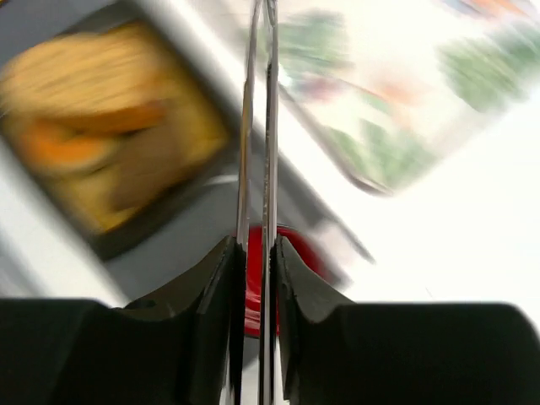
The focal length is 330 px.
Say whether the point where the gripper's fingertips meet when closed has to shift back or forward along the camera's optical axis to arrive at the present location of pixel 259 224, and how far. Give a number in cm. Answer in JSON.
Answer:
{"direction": "forward", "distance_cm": 18.3}

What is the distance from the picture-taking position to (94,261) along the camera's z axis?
0.330m

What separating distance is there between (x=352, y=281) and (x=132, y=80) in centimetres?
27.7

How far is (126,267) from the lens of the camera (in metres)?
0.328

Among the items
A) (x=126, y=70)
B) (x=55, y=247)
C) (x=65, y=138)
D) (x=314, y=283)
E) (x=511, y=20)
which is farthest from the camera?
(x=511, y=20)

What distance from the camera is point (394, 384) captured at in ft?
0.096

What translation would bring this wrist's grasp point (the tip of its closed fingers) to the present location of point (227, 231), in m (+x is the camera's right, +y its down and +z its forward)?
(-0.037, 0.008, 0.185)

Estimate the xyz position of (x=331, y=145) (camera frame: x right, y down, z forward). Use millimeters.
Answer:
(64, -65, 346)

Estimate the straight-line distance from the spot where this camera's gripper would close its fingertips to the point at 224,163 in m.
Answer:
0.181

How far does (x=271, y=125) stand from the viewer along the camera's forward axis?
34.2 cm

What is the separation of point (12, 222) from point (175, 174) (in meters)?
0.177

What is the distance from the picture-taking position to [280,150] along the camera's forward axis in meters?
0.341

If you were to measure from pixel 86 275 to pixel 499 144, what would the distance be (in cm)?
45.7

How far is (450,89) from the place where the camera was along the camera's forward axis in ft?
1.154

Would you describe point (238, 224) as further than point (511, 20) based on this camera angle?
No

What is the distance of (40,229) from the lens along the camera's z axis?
330 mm

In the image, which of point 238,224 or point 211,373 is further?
point 238,224

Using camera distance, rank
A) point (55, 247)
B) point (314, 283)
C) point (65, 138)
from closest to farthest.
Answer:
point (314, 283) → point (65, 138) → point (55, 247)

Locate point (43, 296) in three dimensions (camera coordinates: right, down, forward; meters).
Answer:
(-0.227, 0.089, 0.327)

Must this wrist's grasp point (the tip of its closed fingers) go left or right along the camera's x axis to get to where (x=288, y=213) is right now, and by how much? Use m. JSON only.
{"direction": "right", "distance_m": 0.024}

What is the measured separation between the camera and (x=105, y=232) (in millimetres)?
316

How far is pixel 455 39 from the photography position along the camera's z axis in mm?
354

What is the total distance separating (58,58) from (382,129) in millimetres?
307

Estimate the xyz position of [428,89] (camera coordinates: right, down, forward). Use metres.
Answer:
(0.169, -0.126, 0.350)

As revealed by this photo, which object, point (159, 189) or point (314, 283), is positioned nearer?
point (314, 283)

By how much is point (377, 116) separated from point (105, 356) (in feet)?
1.159

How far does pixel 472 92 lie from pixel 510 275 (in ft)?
0.661
